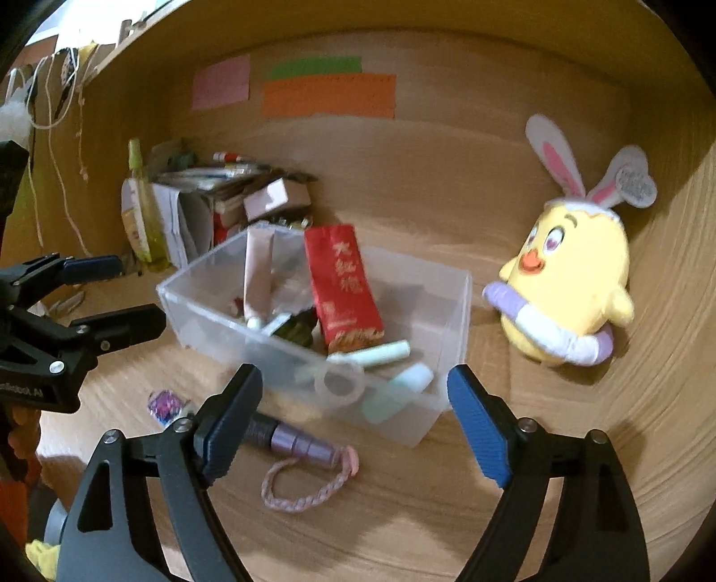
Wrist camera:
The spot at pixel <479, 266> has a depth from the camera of 36.9cm.
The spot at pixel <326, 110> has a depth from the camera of 32.5cm.
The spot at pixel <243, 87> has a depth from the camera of 33.4cm.
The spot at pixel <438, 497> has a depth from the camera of 15.5cm.
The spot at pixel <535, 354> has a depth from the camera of 23.0cm.
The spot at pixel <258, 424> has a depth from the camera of 17.2cm.
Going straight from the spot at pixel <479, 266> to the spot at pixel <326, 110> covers 31.3cm.
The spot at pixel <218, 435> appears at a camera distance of 6.8cm.
